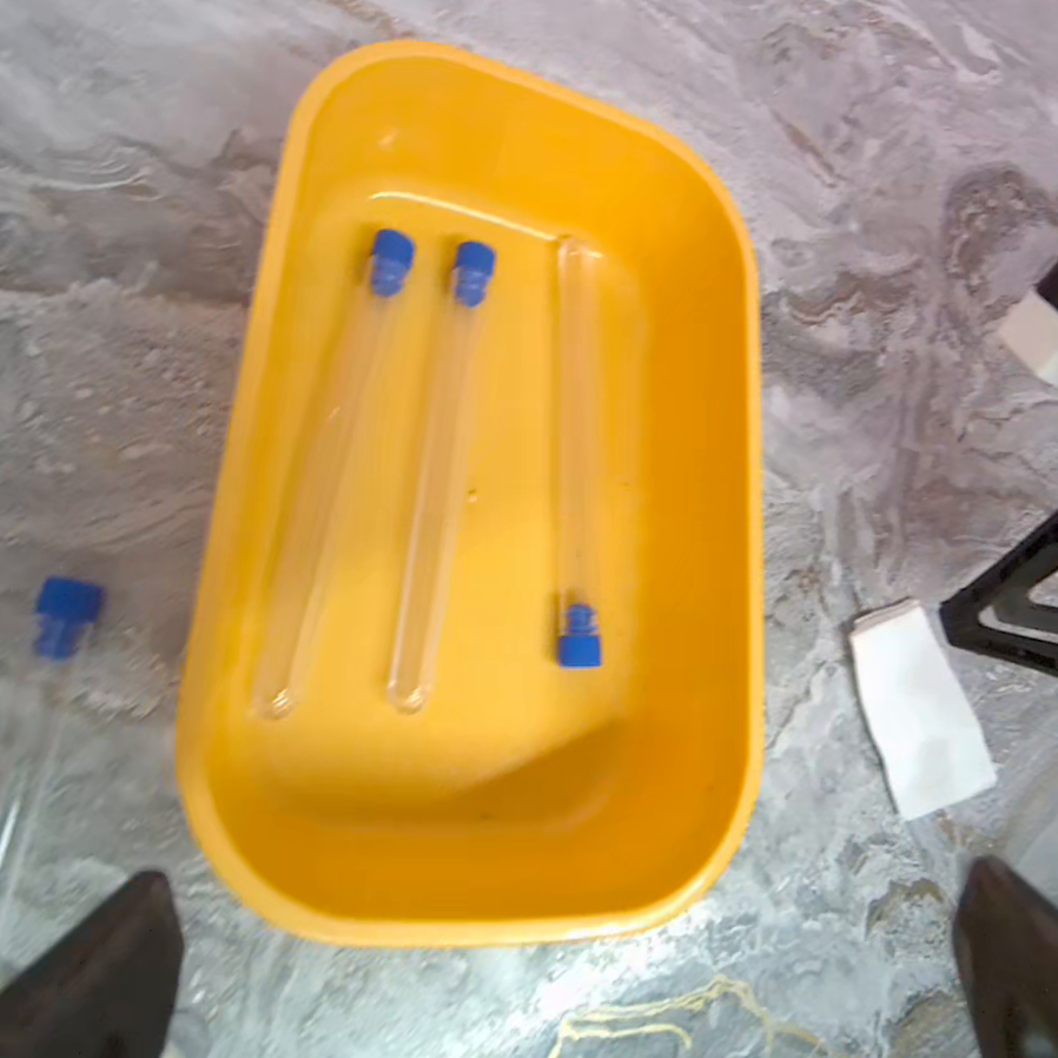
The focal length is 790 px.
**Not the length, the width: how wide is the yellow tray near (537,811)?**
163 mm.

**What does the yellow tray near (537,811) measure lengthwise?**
243 mm.

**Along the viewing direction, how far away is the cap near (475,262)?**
298 mm.

